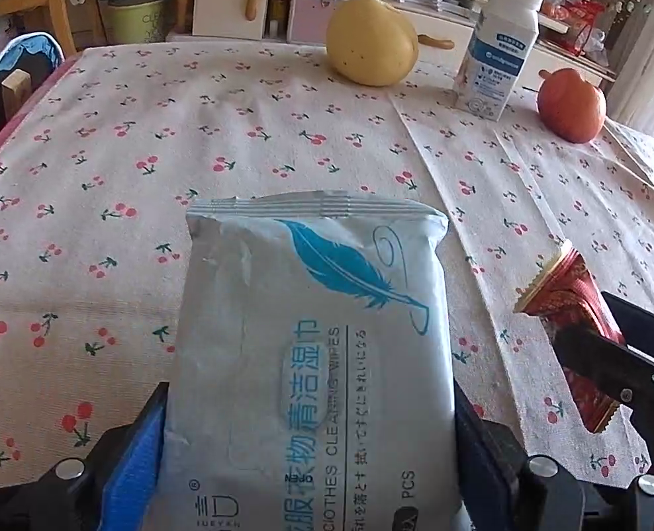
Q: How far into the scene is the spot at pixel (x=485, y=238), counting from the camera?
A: 22.6 centimetres
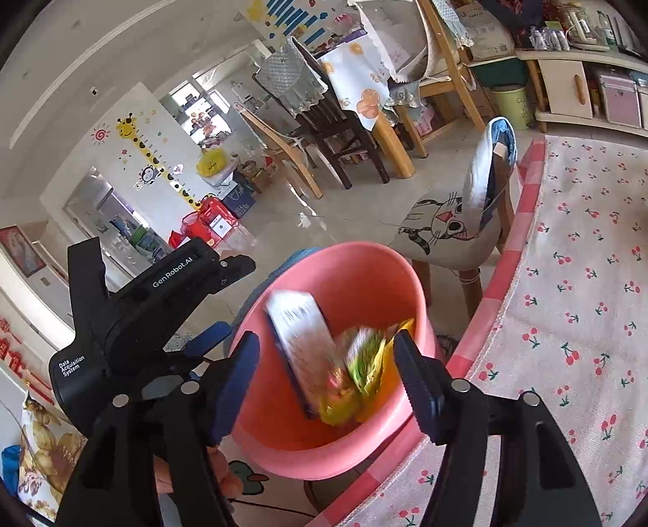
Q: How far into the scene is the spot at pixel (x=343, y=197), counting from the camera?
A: 160.3 centimetres
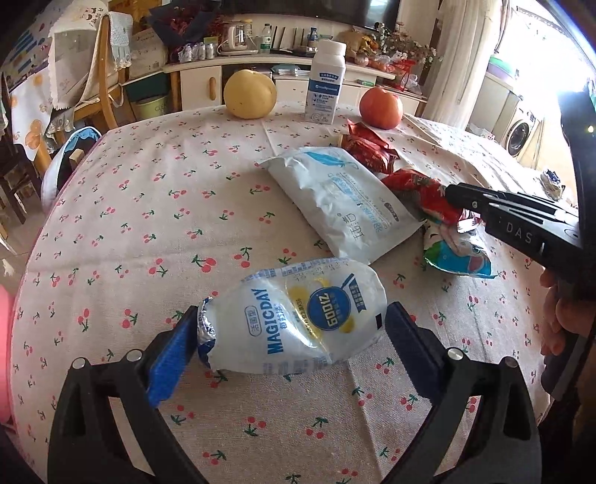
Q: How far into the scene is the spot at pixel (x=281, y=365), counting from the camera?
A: 8.9 centimetres
